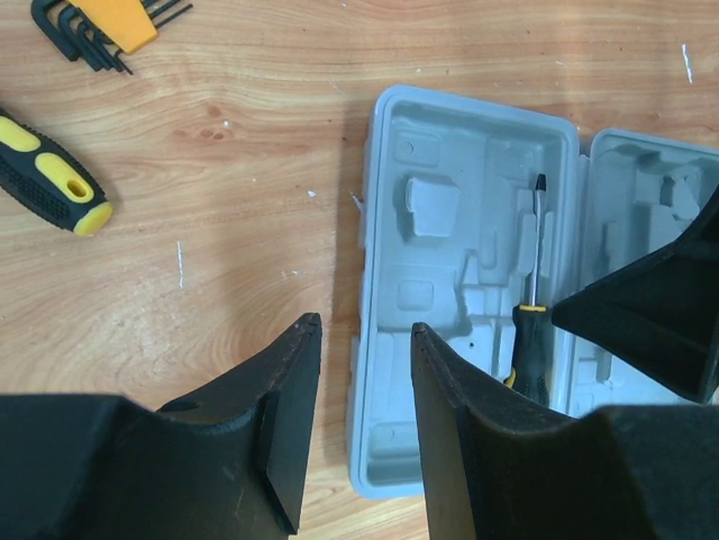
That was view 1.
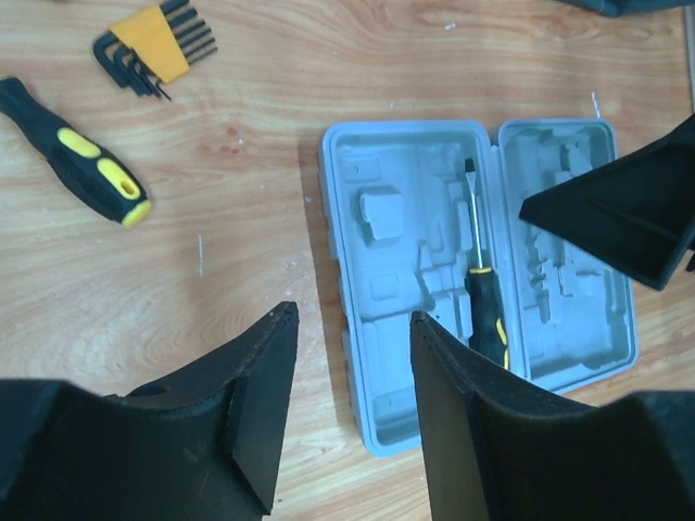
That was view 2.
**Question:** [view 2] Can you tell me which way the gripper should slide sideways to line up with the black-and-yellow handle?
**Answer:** Left.

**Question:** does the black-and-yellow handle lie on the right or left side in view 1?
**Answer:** Left.

